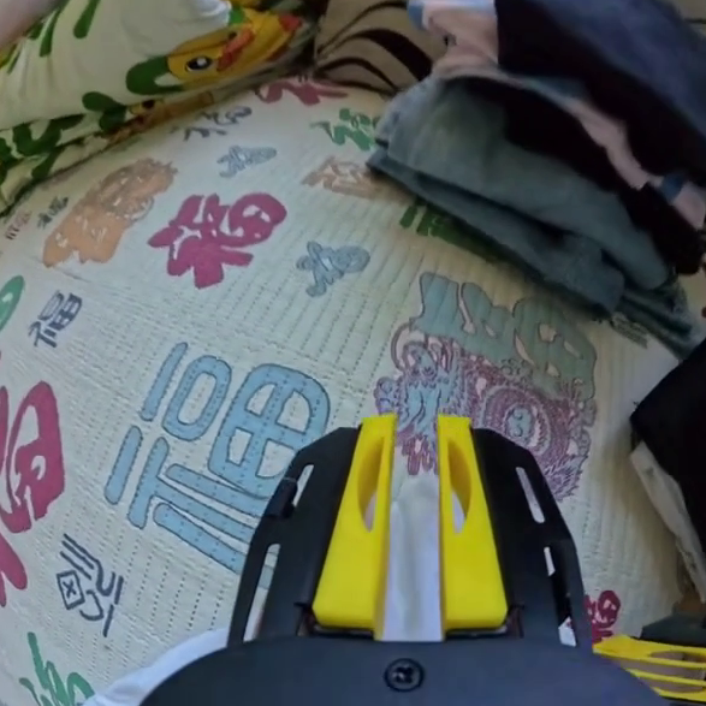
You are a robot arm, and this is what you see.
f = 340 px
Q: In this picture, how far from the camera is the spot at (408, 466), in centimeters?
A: approx. 24.0 centimeters
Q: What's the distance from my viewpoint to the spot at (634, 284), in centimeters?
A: approx. 34.6 centimeters
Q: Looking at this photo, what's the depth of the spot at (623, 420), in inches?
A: approx. 10.9 inches
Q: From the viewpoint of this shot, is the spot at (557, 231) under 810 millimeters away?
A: yes
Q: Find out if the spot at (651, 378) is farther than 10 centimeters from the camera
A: yes
